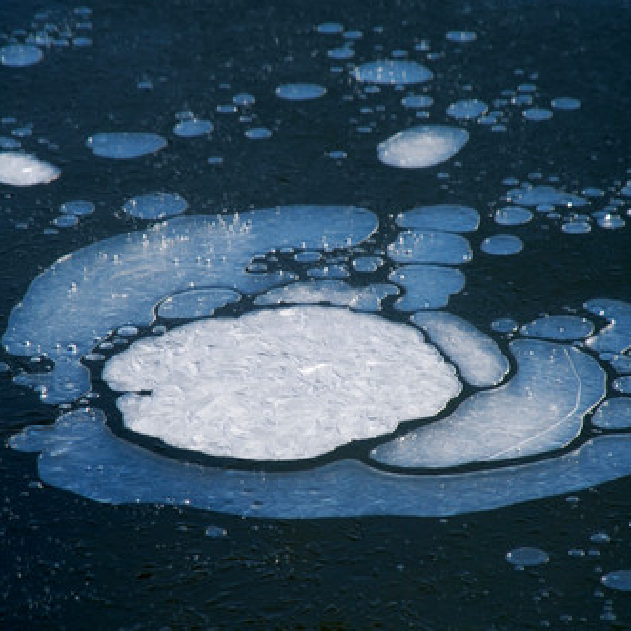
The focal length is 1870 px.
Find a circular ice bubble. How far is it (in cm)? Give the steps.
Pixel: (279, 380)
Opposite edges: (115, 387), (454, 376)
Span in pixels = √((454 - 115)² + (387 - 376)²) = 339 px
True span ≈ 29.6 cm
Distance = focal length · true span / span in pixels = 1870 · 29.6 / 339 = 163.3 cm
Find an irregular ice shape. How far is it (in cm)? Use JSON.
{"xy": [307, 488], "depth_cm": 151.9}
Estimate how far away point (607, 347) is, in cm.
167.1
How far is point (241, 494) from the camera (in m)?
1.515
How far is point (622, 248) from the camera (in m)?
1.813
